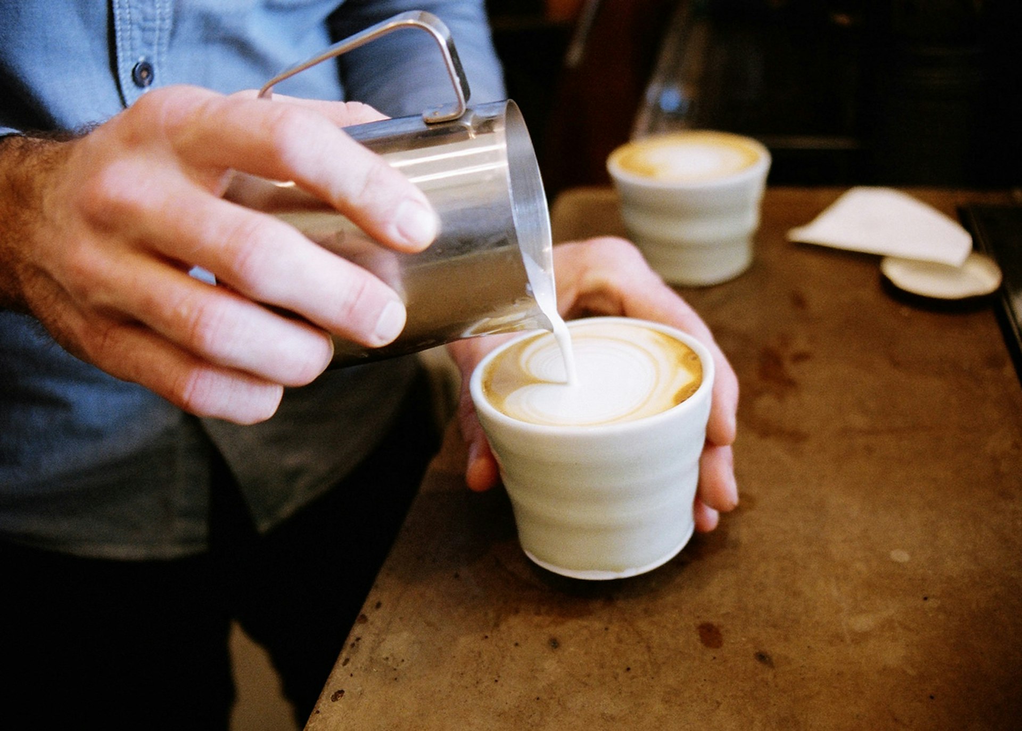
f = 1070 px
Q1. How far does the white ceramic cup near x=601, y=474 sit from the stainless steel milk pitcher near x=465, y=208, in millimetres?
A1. Around 112mm, point to point.

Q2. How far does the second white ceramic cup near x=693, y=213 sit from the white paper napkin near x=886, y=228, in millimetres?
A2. Around 125mm, point to point.

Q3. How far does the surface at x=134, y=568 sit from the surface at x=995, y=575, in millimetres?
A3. Around 413mm, point to point.

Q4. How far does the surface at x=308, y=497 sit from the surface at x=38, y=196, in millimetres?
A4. Around 262mm, point to point.

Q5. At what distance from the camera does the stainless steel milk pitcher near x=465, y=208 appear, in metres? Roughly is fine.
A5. Close to 0.36m.

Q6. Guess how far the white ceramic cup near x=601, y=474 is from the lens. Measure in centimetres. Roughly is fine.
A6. About 40cm from the camera.

